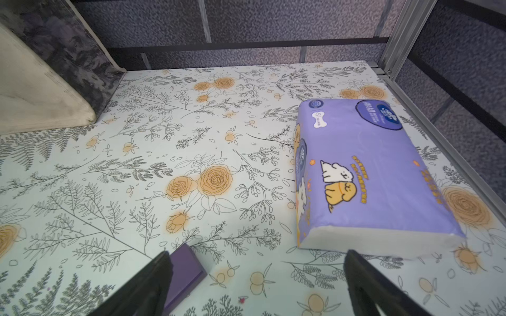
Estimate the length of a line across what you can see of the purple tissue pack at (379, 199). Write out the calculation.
Physical size ≈ 13.8 cm
Edge pixels: (379, 100), (379, 255)
Size in pixels = 255 − 100 = 155 px
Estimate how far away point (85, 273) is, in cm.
15.3
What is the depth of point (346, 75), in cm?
33.8
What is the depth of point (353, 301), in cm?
8.6
